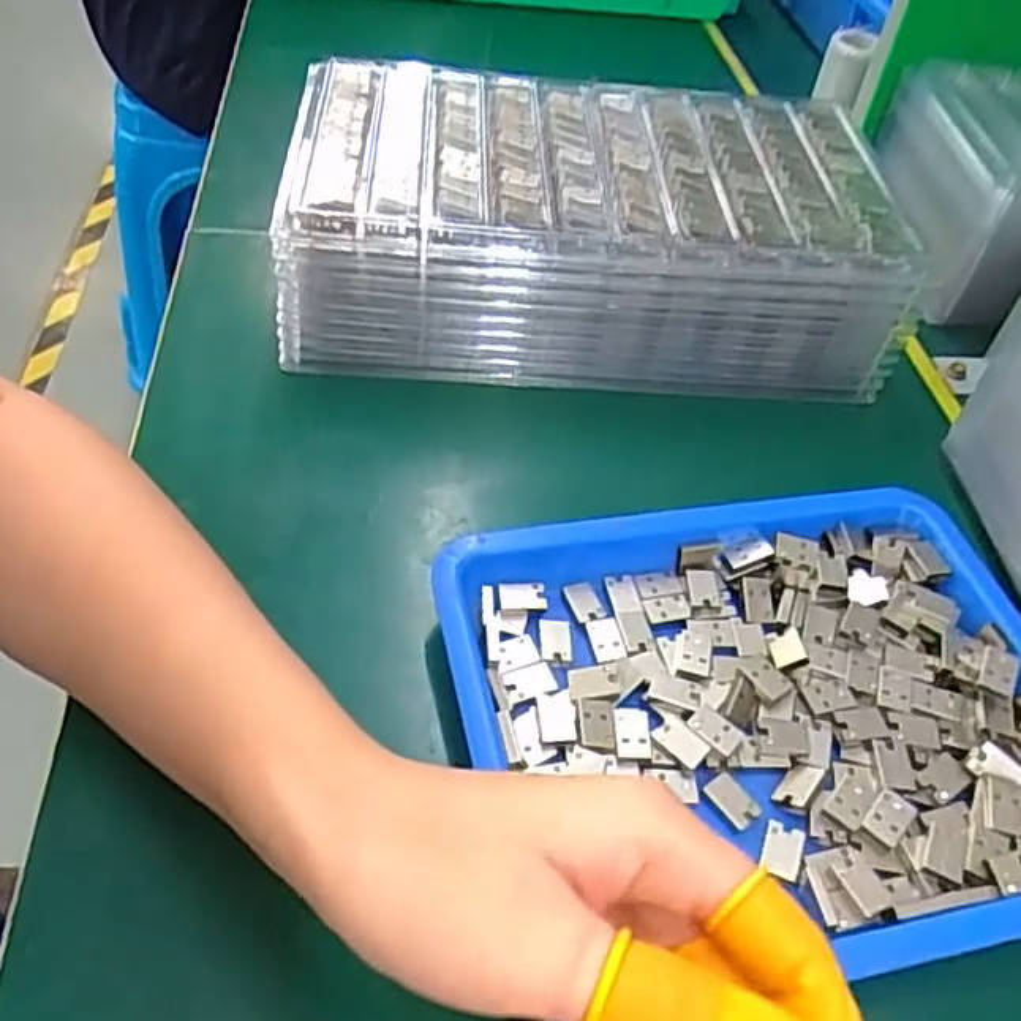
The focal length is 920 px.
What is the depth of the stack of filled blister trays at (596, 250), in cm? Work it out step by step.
Edge pixels: (270, 217), (926, 259)
Physical size ≈ 34.2 cm
Size in the image = √((926 - 270)² + (259 - 217)²) = 657 px
Depth = focal length · physical size / size in the image = 920 · 34.2 / 657 = 47.9 cm
